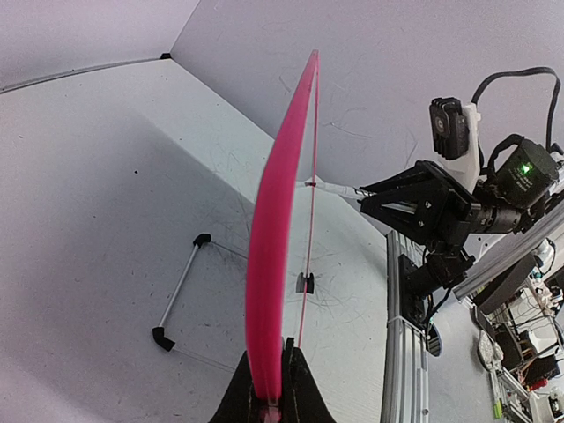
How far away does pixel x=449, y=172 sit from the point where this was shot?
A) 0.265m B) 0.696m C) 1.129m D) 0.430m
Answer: A
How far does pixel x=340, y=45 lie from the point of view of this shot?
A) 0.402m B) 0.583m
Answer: B
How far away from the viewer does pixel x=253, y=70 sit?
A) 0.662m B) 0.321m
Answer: A
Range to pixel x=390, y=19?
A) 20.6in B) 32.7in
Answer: A
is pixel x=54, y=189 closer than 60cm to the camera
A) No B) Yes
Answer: B
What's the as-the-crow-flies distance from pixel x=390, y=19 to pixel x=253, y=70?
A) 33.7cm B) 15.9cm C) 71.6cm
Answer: A
